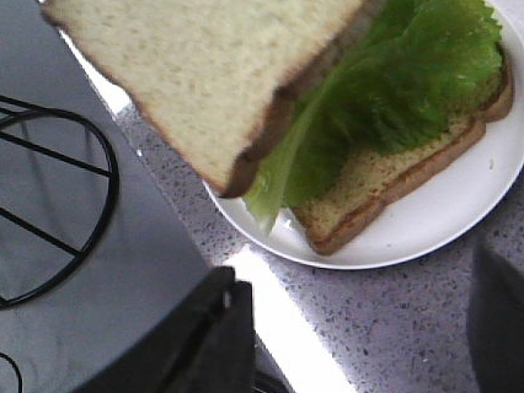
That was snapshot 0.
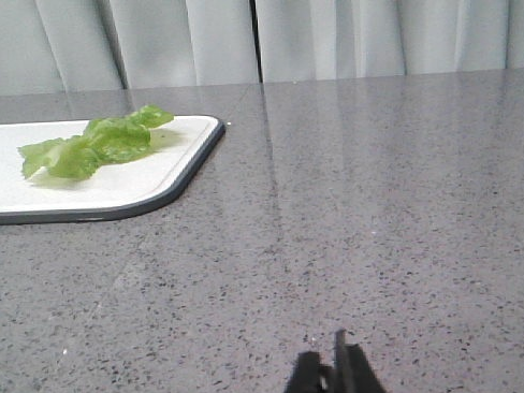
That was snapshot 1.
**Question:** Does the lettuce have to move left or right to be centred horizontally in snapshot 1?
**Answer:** right

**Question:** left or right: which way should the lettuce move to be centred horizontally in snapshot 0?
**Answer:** left

